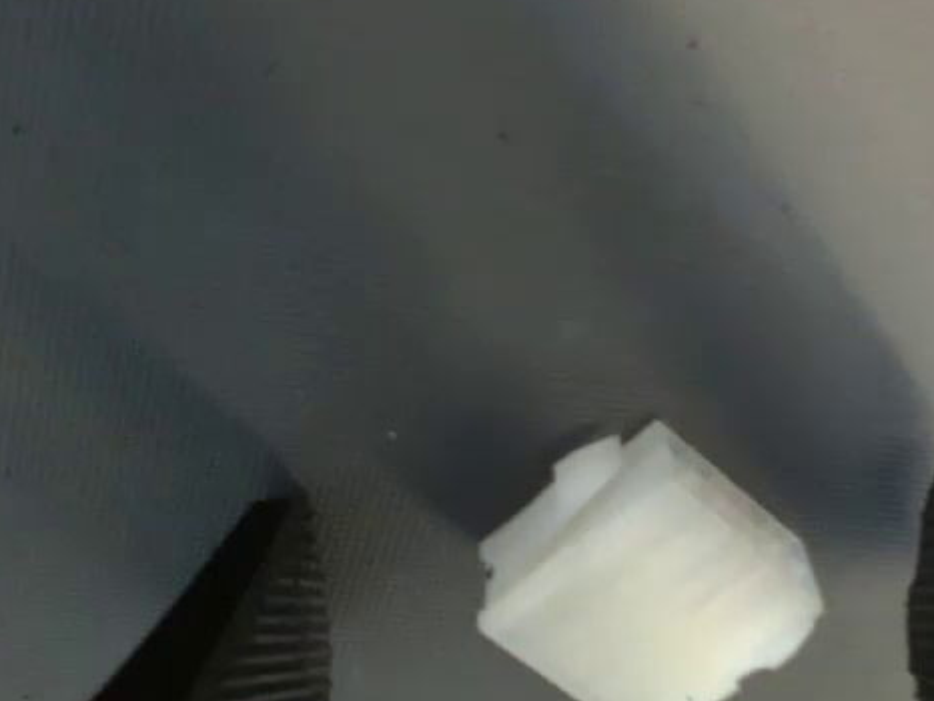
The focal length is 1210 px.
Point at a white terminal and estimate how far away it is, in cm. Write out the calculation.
Position in the image: (644, 583)
Opposite edges: (537, 498), (746, 673)
Size in the image = √((746 - 537)² + (673 - 498)²) = 273 px
Actual size ≈ 2.5 cm
Depth = focal length · actual size / size in the image = 1210 · 2.5 / 273 = 11.1 cm
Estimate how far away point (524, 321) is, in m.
0.11
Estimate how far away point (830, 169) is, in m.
0.10
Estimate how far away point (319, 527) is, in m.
0.11
